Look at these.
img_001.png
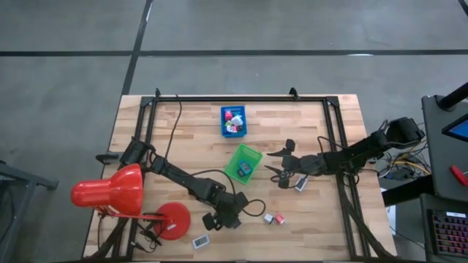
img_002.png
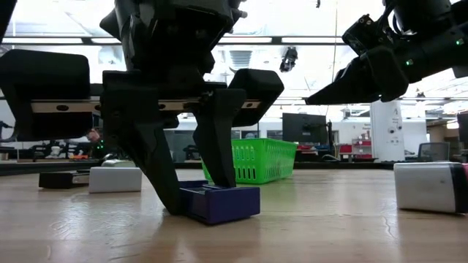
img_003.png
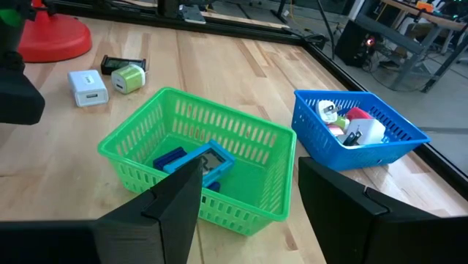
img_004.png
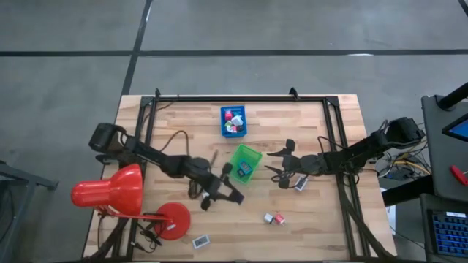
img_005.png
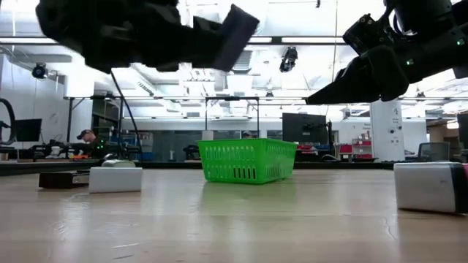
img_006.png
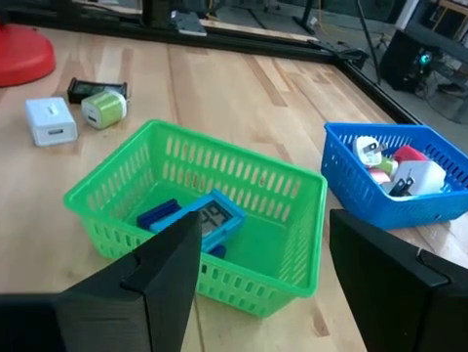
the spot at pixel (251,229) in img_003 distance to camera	20 cm.
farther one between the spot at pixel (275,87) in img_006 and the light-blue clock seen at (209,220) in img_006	The spot at pixel (275,87) in img_006.
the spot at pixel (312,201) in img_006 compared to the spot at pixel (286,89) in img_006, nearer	The spot at pixel (312,201) in img_006.
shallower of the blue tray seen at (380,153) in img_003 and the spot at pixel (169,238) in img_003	The spot at pixel (169,238) in img_003.
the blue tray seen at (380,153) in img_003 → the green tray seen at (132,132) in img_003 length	29 cm.
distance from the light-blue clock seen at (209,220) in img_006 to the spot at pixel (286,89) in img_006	35 cm.
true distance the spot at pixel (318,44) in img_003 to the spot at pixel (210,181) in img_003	58 cm.
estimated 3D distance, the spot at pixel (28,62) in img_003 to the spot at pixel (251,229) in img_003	38 cm.
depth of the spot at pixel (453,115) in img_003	268 cm.
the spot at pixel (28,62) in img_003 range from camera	34 cm.
